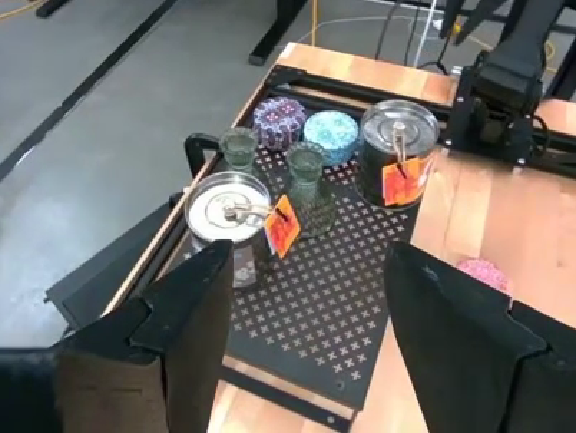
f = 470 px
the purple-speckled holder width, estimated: 6 centimetres
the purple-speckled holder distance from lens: 55 centimetres
